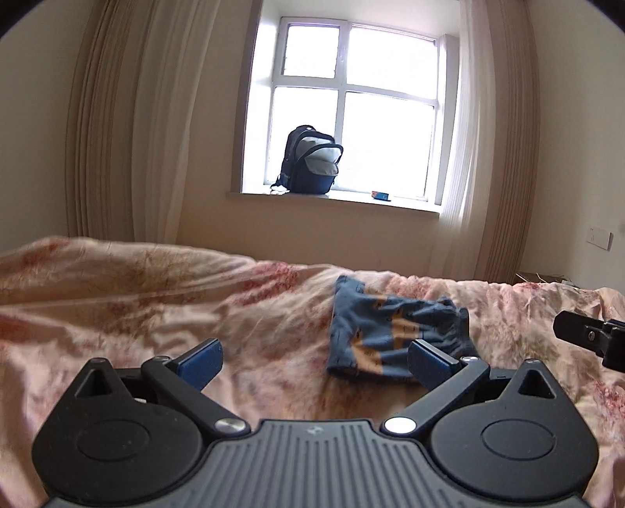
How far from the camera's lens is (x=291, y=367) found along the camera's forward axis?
355mm

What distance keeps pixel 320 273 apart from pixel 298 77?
2.185m

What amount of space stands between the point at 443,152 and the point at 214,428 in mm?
2401

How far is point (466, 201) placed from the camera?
151.7 centimetres

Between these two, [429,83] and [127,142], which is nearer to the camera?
[127,142]

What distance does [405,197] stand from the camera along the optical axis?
2174 mm

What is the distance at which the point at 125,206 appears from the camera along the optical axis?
63.43 inches

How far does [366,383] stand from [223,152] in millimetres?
1637

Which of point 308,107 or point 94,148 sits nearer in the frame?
point 94,148

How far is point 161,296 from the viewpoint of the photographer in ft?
1.428

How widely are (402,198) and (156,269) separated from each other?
1.923 metres

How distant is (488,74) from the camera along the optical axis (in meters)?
1.222

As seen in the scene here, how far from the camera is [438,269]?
1.729 meters

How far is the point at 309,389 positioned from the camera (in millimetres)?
318

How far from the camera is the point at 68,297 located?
0.369 m

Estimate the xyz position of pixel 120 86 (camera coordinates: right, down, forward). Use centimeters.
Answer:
(-128.6, -120.6, 128.1)

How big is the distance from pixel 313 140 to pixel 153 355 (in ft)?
5.286

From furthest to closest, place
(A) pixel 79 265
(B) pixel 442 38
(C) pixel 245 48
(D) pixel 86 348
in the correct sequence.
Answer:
(B) pixel 442 38 → (C) pixel 245 48 → (A) pixel 79 265 → (D) pixel 86 348

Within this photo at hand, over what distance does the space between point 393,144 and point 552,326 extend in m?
2.113

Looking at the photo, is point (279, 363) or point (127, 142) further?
point (127, 142)

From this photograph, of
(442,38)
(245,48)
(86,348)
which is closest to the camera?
(86,348)

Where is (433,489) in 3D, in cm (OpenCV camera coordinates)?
(2.2, 4.1, 4.0)

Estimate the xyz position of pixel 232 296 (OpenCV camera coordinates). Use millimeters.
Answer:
(-141, 41, 464)
